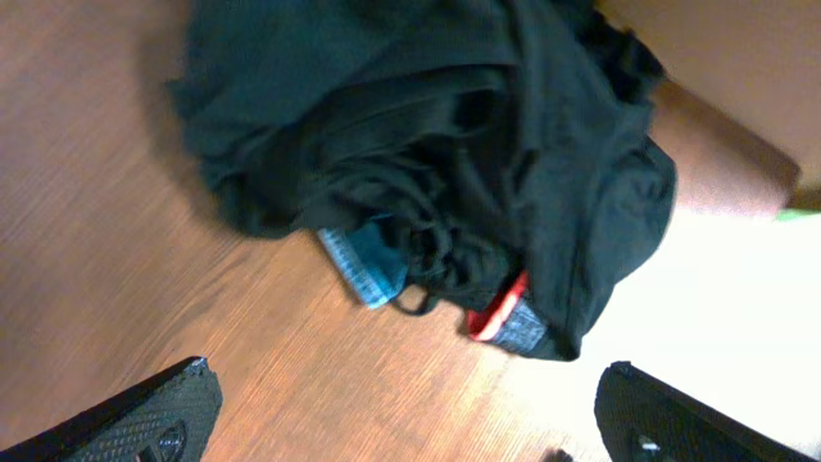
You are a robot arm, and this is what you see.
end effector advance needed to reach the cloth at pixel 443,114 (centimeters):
14
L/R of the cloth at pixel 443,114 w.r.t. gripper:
right
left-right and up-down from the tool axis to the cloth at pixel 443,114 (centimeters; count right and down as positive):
[2, -4]
